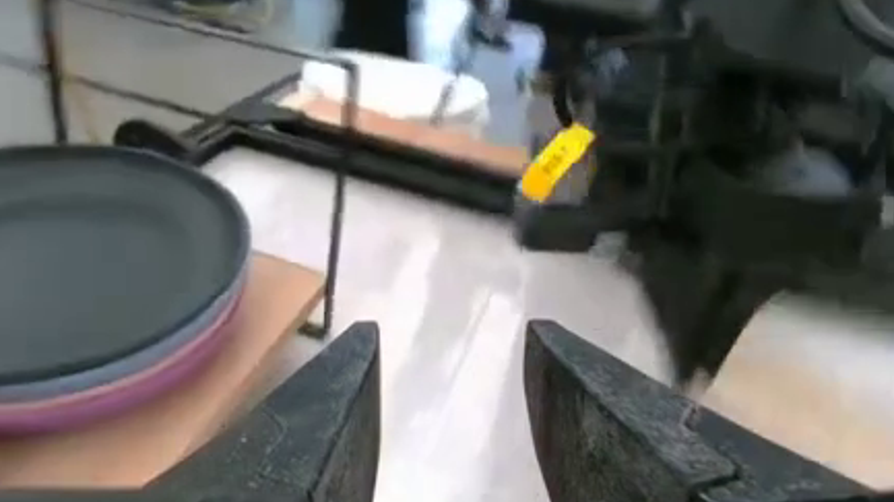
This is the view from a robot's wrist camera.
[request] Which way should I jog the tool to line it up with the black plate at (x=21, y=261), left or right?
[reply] left
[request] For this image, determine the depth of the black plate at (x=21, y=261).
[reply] 337 mm
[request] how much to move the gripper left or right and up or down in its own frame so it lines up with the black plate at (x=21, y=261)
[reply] left: 201 mm, down: 68 mm
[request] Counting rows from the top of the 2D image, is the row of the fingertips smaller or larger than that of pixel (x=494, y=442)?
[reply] smaller
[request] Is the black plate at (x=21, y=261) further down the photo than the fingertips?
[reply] no
